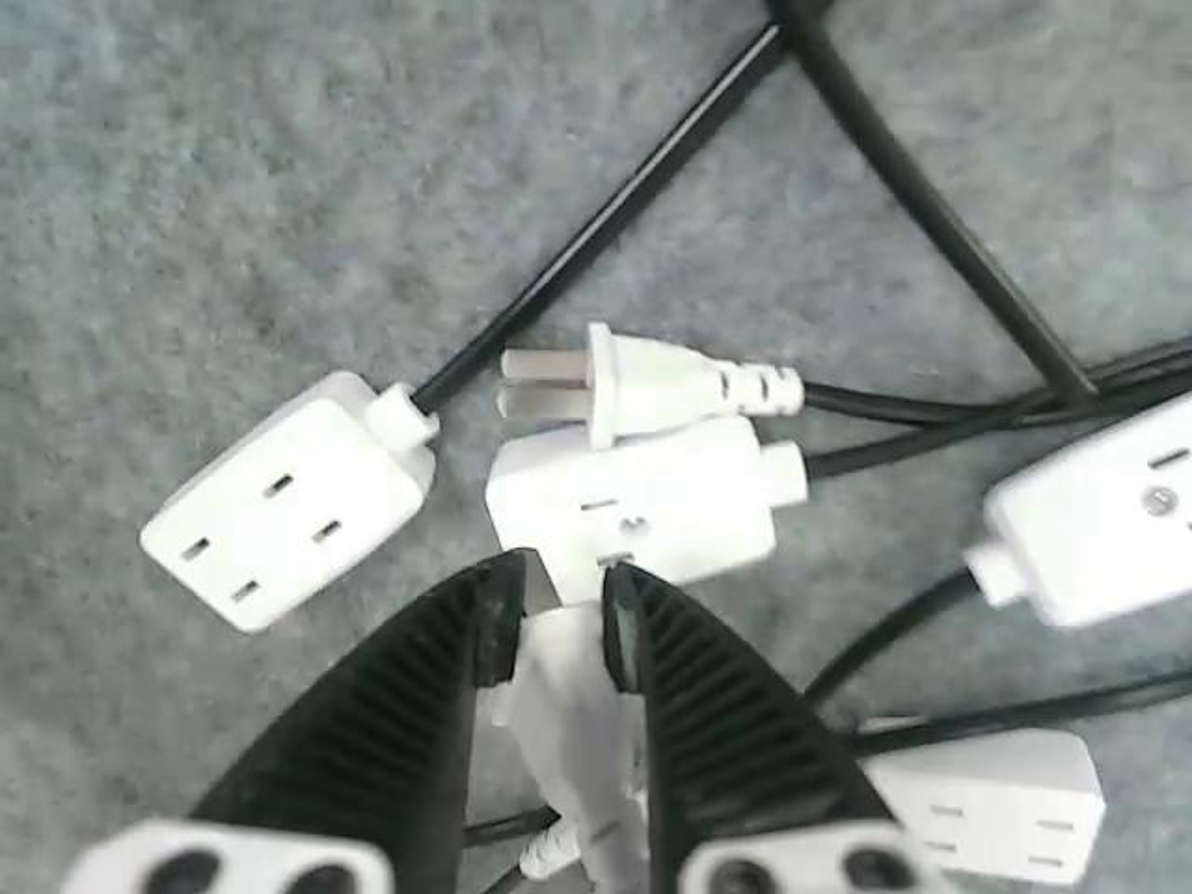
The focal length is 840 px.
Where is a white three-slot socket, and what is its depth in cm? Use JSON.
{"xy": [289, 492], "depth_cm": 14.9}
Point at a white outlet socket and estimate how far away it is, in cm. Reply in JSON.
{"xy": [634, 505], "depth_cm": 15.1}
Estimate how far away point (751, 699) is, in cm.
9.8
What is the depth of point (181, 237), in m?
0.147
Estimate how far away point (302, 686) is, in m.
0.194
